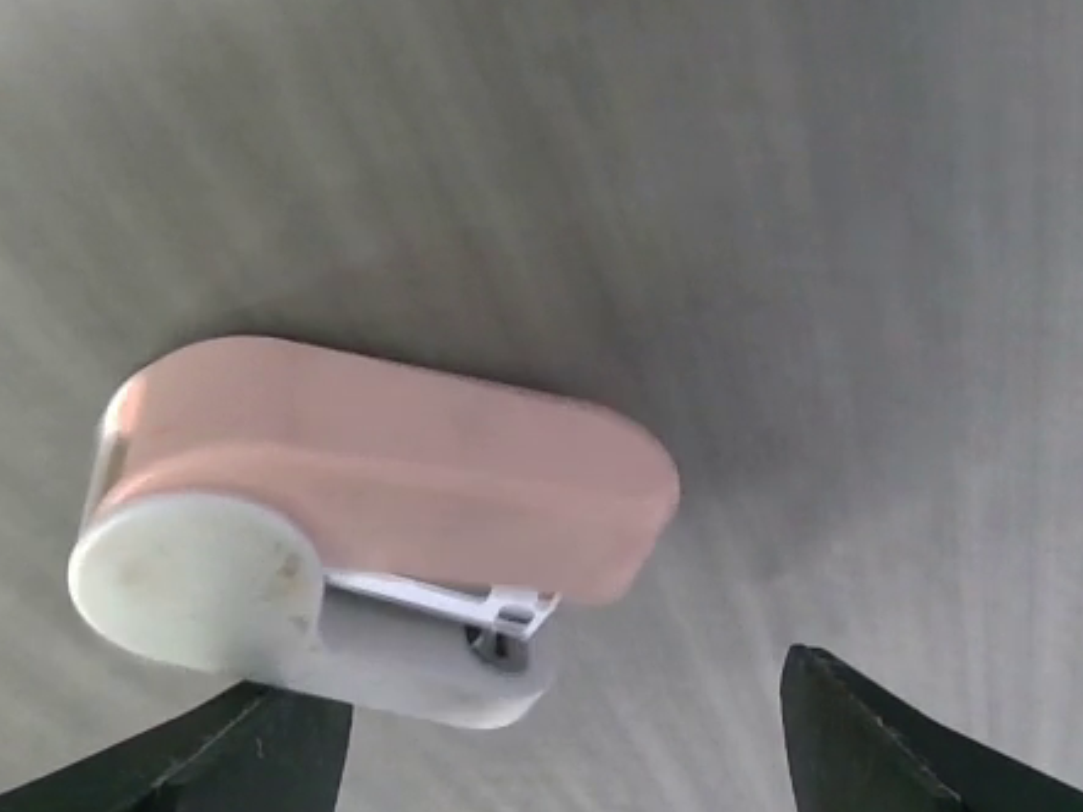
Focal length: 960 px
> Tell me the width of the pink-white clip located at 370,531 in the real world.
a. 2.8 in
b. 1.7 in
b. 1.7 in
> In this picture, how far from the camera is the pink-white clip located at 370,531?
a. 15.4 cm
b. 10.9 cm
b. 10.9 cm
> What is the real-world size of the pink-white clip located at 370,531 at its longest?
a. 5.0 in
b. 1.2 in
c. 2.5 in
c. 2.5 in
